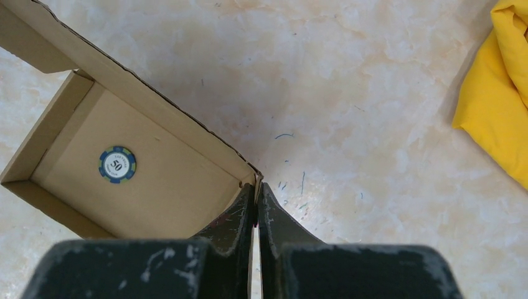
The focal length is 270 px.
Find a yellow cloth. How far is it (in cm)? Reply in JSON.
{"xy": [492, 110], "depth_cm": 25.4}
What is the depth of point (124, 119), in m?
0.283
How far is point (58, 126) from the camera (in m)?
0.277
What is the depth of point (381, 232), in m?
0.296
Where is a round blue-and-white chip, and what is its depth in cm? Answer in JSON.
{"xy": [116, 159], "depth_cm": 28.5}
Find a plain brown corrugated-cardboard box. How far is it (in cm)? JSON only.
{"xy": [107, 111], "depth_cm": 28.3}
